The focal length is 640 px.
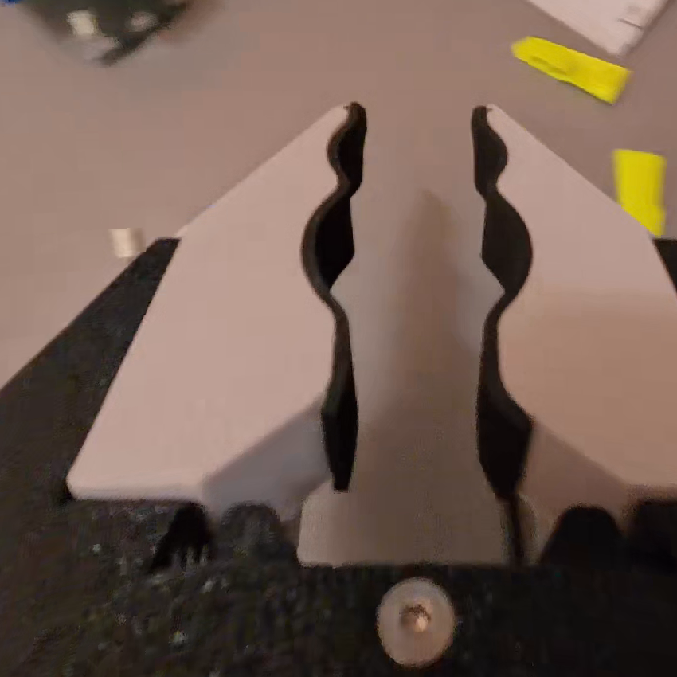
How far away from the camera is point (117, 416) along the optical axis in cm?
7.7

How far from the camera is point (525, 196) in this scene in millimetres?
99

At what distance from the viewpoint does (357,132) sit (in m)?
0.126

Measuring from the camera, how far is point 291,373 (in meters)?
0.079

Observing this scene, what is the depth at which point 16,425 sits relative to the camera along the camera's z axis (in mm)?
78

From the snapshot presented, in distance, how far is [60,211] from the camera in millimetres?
220

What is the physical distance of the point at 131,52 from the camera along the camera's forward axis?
22.1 centimetres

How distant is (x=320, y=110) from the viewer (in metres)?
0.213

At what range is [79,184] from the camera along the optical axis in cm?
22.0
